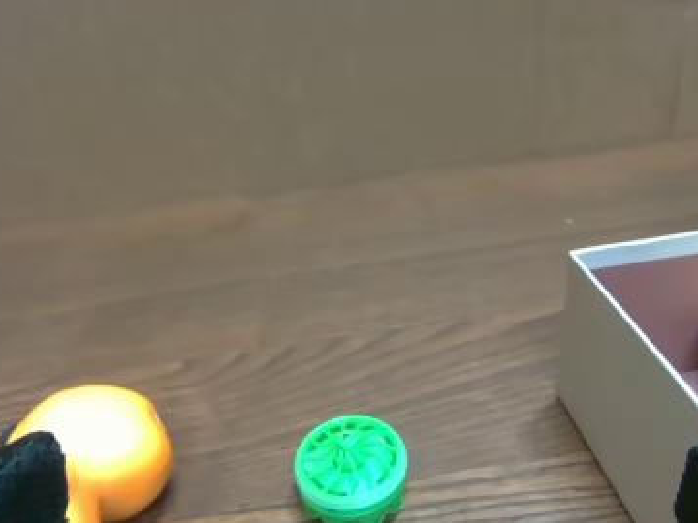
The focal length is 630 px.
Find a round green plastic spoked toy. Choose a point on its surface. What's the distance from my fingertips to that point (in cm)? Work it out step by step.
Where the fingertips would meet: pixel (369, 464), depth ≈ 9.5 cm
Round green plastic spoked toy: pixel (349, 454), depth ≈ 28.7 cm
Ahead = object depth - fingertip depth = 28.7 - 9.5 = 19.2 cm
Right of the fingertips ≈ -1.1 cm
Down from the fingertips ≈ 6.3 cm
Straight-line distance = √(ahead² + right² + down²) = √(19.2² + (-1.1)² + 6.3²) = 20.2 cm
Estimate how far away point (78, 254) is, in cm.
53.6
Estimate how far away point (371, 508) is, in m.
0.267
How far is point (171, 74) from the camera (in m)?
0.549
